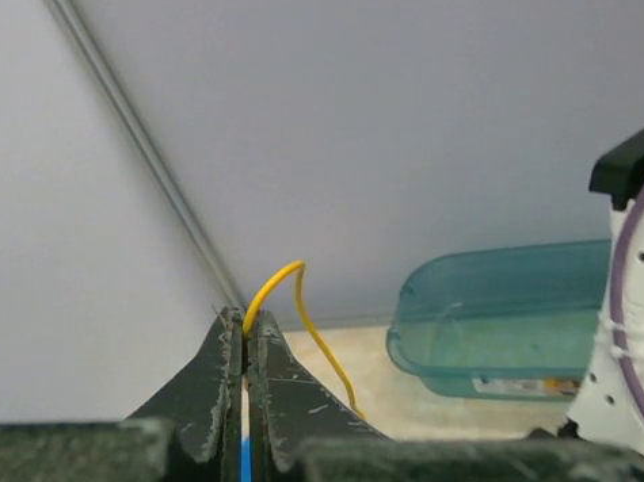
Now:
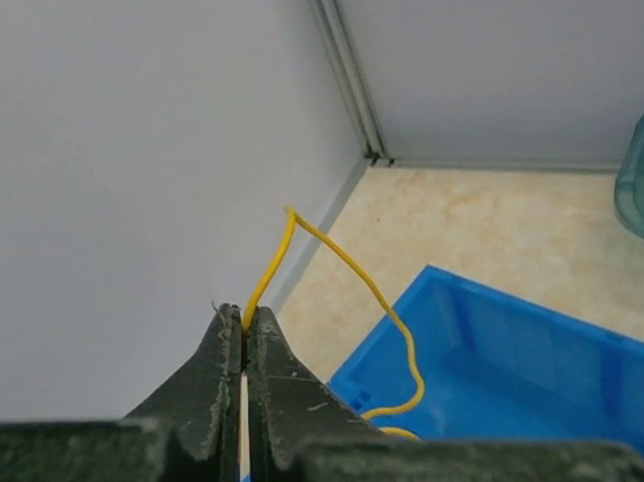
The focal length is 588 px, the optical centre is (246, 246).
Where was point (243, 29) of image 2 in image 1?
[127, 248]
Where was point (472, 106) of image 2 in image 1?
[306, 282]
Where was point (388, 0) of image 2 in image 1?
[232, 215]
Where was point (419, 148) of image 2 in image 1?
[277, 314]
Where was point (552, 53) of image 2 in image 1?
[346, 244]
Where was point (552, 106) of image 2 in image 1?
[357, 278]
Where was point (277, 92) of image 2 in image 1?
[158, 288]
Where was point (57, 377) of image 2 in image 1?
out of view
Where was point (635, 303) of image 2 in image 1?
[414, 417]
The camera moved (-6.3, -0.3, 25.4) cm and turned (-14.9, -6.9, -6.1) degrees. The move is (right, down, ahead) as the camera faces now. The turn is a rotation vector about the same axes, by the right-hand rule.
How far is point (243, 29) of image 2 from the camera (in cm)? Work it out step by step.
In image 1: (127, 248)
Lens distortion: small
With the camera's turn undone = (127, 248) rotated by (14.9, 6.9, 6.1) degrees = (205, 84)
Disparity in y = 84 - 29 = 55 px
Pixels from centre = 84 - 246 = -162 px
Depth = (focal length * move down - pixels from centre * move ahead) / disparity = (588 * (-0.3) - (-162) * 25.4) / 55 = (-176.4 - (-4114.8)) / 55 = 3938.4 / 55 = 71.6 cm
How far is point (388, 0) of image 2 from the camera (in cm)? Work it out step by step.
In image 1: (232, 215)
Lens distortion: small
With the camera's turn undone = (232, 215) rotated by (14.9, 6.9, 6.1) degrees = (316, 58)
Disparity in x = 316 - 388 = -72 px
Pixels from centre = 316 - 246 = 70 px
Depth = (focal length * move right - pixels from centre * move ahead) / disparity = (588 * (-6.3) - 70 * 25.4) / (-72) = (-3704.4 - 1778) / (-72) = -5482.4 / (-72) = 76.1 cm
